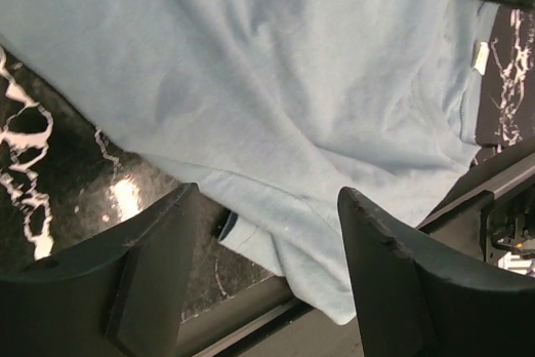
Q: Please tell me the depth of the cloth seen at 271,45 as seen from the camera. Reply in plain English.
A: The camera is separated from the cloth seen at 271,45 by 0.246 meters.
